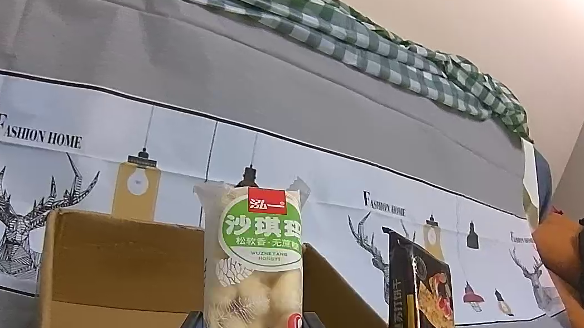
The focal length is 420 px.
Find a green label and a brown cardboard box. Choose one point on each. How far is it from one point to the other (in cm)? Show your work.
Green label: at (265, 240), depth ≈ 16.2 cm
Brown cardboard box: at (113, 281), depth ≈ 38.4 cm
Gap across the image ≈ 15.0 cm
Depth gap = 38.4 − 16.2 = 22.2 cm
Distance = √(gap across the image² + depth gap²) = √(15.0² + 22.2²) = 26.8 cm
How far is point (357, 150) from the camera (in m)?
0.741
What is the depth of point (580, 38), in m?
1.271
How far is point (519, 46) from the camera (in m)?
1.100
